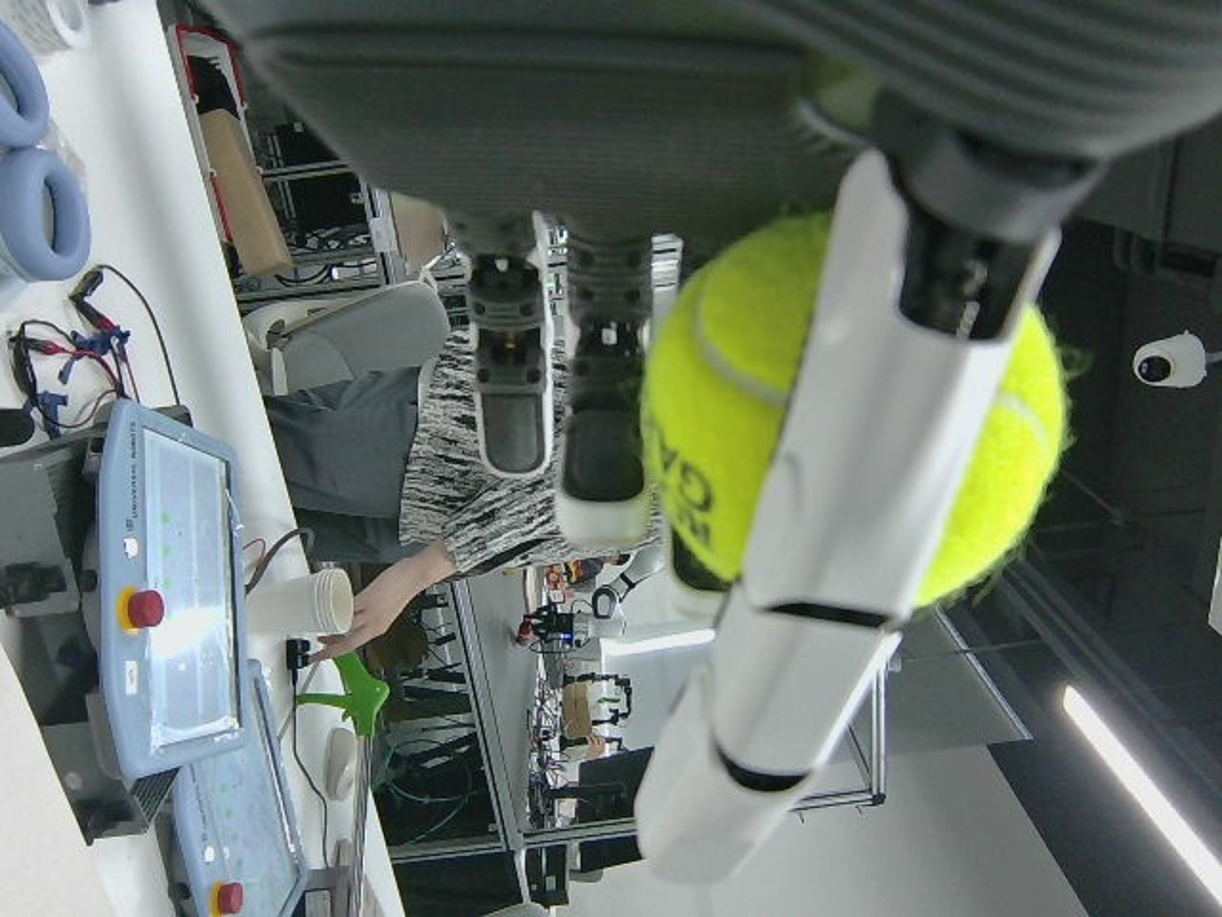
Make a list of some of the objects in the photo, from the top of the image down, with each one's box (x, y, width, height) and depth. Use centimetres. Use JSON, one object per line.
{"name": "blue ring", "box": [0, 23, 50, 126], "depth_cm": 60.8}
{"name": "blue ring", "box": [0, 147, 92, 134], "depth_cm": 59.8}
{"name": "gray chair", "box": [242, 281, 209, 113], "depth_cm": 169.2}
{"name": "white plastic cup", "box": [246, 567, 107, 69], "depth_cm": 104.2}
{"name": "green plastic clamp", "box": [298, 653, 92, 84], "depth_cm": 122.6}

